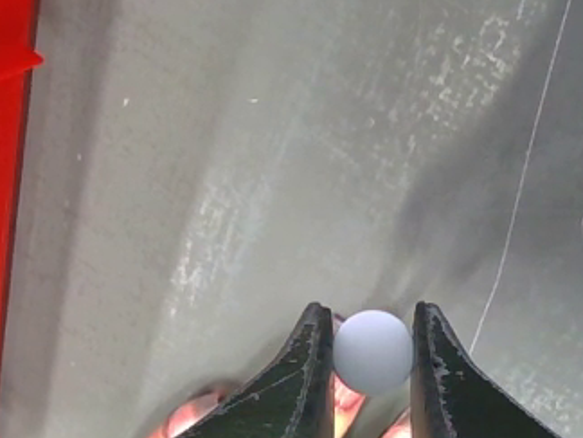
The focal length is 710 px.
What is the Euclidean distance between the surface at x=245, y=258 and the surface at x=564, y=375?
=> 3.5 inches
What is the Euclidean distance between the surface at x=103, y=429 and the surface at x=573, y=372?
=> 7.1 inches
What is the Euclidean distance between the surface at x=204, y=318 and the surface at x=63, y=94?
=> 2.9 inches
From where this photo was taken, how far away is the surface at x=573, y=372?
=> 6.4 inches
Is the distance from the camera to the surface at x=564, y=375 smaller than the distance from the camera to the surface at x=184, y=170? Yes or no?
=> Yes
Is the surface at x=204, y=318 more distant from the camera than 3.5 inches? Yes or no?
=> Yes
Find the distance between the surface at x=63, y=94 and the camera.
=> 7.9 inches
